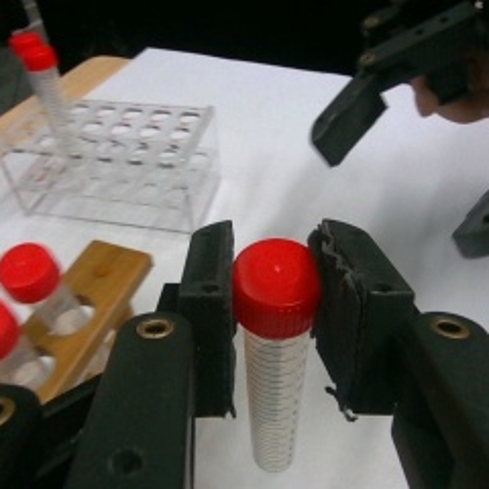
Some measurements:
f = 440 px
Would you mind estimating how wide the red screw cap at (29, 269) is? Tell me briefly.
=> Close to 18 millimeters.
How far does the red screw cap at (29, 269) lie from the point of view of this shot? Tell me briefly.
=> I'd say 156 millimeters.
